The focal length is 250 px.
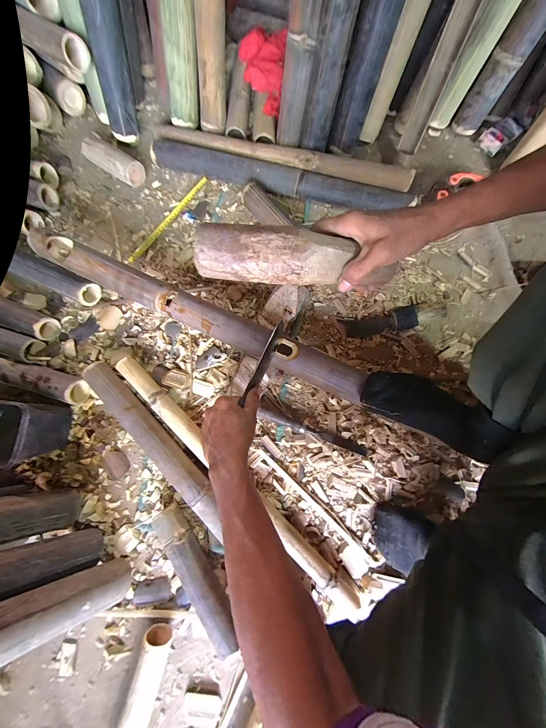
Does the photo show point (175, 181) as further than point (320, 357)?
Yes

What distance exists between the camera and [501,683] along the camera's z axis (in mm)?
239

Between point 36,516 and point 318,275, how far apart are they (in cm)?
62.7

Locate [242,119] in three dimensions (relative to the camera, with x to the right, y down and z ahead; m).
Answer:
(-0.079, -0.633, 0.652)

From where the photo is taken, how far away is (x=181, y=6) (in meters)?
0.497

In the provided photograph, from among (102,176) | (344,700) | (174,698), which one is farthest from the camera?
(102,176)

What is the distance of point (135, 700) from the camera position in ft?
1.396

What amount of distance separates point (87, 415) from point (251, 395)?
0.406 meters

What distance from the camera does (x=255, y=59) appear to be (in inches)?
23.74

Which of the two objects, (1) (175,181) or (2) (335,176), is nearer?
(2) (335,176)

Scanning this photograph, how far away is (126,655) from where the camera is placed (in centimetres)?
48.0

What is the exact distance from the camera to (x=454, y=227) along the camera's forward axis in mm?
285

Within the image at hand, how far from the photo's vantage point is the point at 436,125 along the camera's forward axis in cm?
64.5

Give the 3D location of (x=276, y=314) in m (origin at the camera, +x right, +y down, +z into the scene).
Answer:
(0.008, -0.108, 0.549)

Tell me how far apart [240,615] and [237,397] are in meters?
0.264

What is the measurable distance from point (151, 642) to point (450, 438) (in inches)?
24.88

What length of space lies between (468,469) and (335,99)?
819 mm

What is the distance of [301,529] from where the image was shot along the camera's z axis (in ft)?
1.653

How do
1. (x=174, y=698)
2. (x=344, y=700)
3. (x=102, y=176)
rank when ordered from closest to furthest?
(x=344, y=700) → (x=174, y=698) → (x=102, y=176)

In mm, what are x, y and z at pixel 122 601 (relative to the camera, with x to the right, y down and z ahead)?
(-295, 464, 491)

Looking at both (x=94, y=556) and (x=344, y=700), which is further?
(x=94, y=556)

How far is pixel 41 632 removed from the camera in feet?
1.186

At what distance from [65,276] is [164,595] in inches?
27.55
